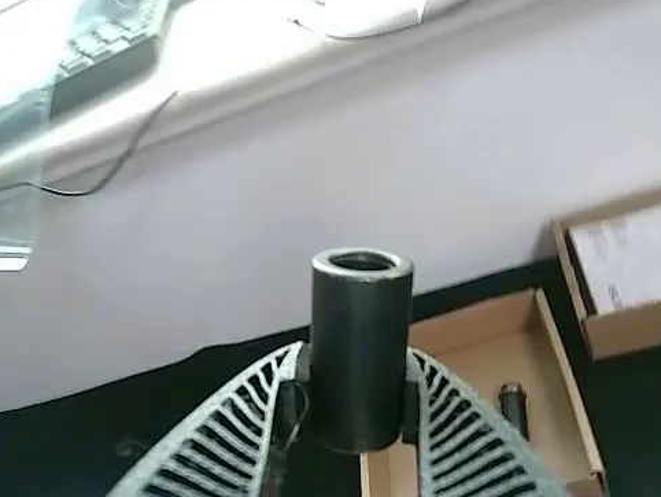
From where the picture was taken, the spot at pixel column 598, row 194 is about 0.49 m away.
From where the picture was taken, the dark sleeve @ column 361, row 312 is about 0.12 m away.
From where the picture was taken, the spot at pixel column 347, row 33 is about 0.40 m away.
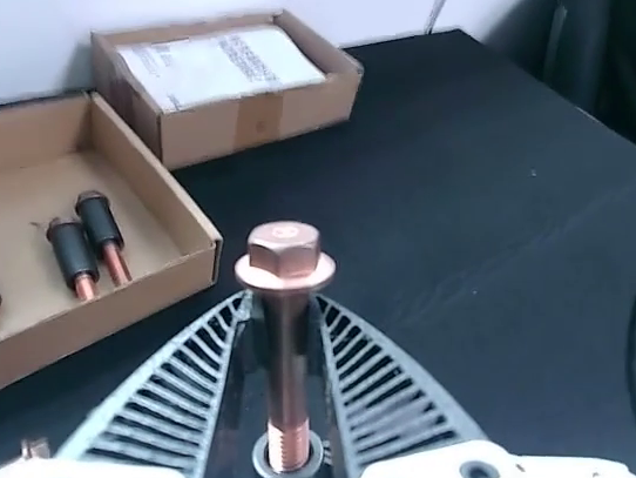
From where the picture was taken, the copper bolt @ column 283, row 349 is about 0.13 m away.
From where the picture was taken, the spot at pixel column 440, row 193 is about 0.46 m away.
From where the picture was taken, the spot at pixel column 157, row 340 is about 0.29 m away.
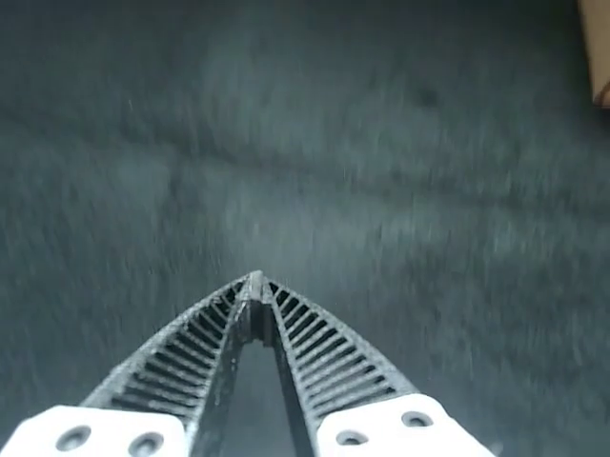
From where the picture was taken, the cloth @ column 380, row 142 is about 0.21 m away.
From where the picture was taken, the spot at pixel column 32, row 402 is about 0.15 m away.
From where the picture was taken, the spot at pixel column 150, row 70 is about 0.22 m away.
